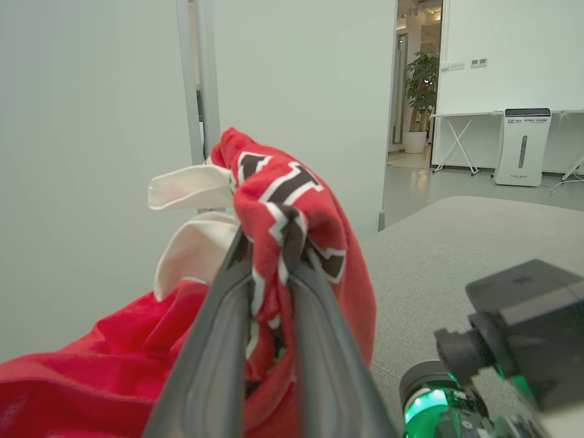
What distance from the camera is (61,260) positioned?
481mm

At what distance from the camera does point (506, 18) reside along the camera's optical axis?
9.435 ft

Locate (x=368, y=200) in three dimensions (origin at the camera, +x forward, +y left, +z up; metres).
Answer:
(1.359, -0.339, 0.083)

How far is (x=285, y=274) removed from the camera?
77 millimetres

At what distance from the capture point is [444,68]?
339.5cm

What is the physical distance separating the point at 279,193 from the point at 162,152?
23.33 inches

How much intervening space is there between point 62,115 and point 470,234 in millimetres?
907

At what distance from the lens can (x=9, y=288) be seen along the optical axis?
0.428 meters

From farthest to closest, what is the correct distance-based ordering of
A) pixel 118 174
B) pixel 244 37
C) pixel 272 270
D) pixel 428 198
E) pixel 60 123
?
pixel 428 198 → pixel 244 37 → pixel 118 174 → pixel 60 123 → pixel 272 270

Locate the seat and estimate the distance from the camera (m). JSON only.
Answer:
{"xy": [480, 243], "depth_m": 0.717}

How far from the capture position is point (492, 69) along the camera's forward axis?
10.170 feet

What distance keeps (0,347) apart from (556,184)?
405.5 centimetres

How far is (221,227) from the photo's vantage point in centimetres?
10.0

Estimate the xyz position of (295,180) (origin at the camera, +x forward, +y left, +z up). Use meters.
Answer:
(0.085, -0.001, 0.011)

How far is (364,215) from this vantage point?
4.449 feet

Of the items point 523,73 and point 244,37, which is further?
point 523,73

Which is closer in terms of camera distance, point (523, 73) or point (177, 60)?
point (177, 60)

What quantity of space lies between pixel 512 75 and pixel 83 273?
386.0cm
